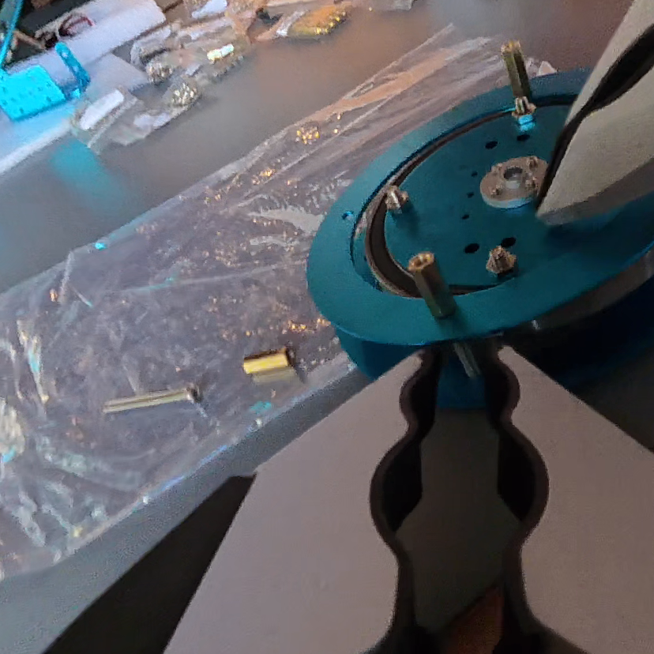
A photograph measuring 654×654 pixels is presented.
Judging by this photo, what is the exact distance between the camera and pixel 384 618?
6.9 centimetres

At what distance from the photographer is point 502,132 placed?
200 millimetres

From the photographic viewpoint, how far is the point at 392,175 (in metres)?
0.212

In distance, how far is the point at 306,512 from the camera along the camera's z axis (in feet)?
0.290

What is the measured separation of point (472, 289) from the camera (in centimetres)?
15.8

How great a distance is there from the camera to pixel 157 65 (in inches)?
19.04

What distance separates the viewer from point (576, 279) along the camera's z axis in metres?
0.138
